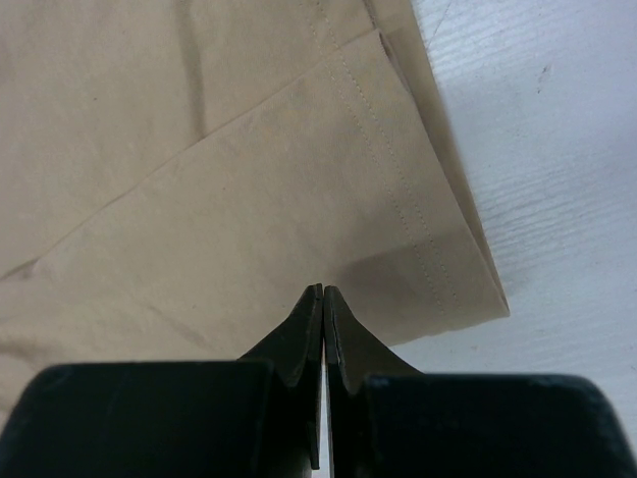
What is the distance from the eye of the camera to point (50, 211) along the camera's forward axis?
211 mm

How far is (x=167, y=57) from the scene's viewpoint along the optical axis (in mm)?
170

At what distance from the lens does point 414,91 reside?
0.15 metres

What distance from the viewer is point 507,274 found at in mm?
161

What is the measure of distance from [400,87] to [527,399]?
0.14 metres

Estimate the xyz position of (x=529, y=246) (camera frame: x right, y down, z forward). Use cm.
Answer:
(8.3, 0.3, 15.5)

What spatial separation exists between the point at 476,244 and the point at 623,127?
0.207ft

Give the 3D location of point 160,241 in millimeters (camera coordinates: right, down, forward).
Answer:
(-78, 1, 198)

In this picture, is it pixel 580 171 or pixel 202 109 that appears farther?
pixel 202 109

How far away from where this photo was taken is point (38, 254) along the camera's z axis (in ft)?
0.73

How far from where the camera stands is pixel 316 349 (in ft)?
0.29

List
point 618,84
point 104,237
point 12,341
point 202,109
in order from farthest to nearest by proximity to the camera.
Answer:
point 12,341 → point 104,237 → point 202,109 → point 618,84

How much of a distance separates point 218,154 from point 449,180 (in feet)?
0.32

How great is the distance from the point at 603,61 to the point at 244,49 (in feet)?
0.42

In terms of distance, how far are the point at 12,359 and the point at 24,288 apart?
0.06 metres

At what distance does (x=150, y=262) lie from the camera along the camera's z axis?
20.4 cm

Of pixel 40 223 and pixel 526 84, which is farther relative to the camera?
pixel 40 223

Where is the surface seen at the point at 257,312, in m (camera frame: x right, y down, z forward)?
(-0.030, 0.036, 0.197)

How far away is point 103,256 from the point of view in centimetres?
21.0

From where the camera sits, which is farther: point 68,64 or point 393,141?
point 68,64

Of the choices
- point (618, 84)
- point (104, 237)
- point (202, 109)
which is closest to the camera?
point (618, 84)

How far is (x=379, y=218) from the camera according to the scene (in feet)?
0.55

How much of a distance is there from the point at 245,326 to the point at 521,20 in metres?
0.17
